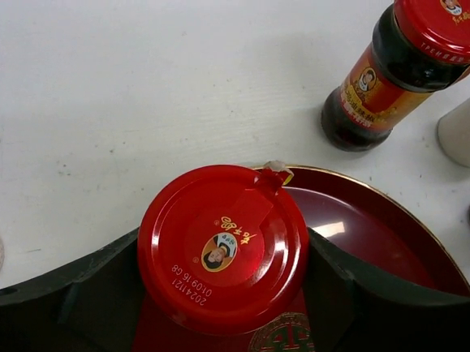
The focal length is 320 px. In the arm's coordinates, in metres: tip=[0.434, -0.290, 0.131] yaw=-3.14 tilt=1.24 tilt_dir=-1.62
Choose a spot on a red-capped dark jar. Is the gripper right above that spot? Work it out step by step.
Red-capped dark jar: pixel (222, 243)
Where the gripper would land: (223, 234)
Error right in the picture ≈ -0.004 m
Error up in the picture ≈ -0.010 m
Picture right, in the arm's axes = (cos(yaw), sin(yaw)) = (cos(-3.14), sin(-3.14)) = (-1.000, -0.002)
Picture up, in the arm's axes = (-sin(yaw), cos(yaw)) = (0.002, -1.000)
Move = error right × picture right + error up × picture up = -0.004 × (-1.000, -0.002) + (-0.010) × (0.002, -1.000) = (0.004, 0.010) m
Goal = tip + move = (0.434, -0.290) + (0.004, 0.010) = (0.438, -0.280) m
Length of the move = √(0.004² + 0.010²) = 0.011 m
Lined up (within 0.02 m)? 0.011 < 0.02, so yes
